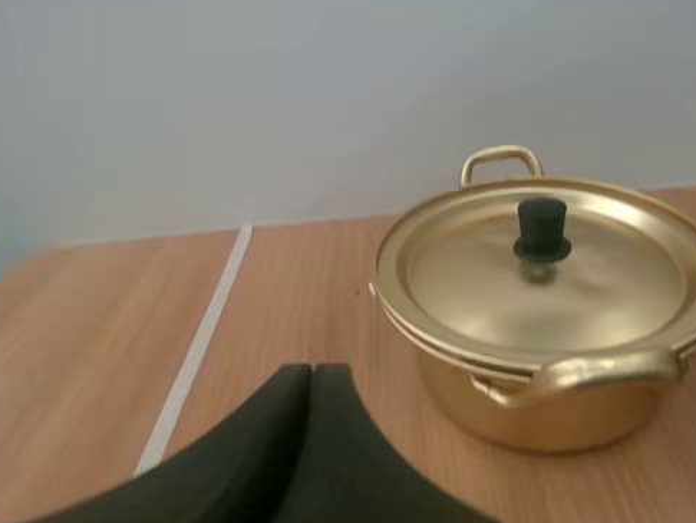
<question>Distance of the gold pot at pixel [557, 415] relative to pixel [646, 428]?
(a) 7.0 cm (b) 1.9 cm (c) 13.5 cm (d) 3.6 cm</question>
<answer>(a) 7.0 cm</answer>
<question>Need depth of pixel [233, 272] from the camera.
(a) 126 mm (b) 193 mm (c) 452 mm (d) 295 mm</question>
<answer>(c) 452 mm</answer>
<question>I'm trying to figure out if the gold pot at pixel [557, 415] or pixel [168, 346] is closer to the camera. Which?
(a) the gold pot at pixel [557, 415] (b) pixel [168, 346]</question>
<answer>(a) the gold pot at pixel [557, 415]</answer>
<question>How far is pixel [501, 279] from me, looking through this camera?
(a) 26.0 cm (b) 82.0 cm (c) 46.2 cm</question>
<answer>(a) 26.0 cm</answer>
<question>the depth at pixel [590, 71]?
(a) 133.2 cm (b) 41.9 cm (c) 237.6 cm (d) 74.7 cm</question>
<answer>(b) 41.9 cm</answer>
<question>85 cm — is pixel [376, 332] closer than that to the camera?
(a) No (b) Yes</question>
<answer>(b) Yes</answer>
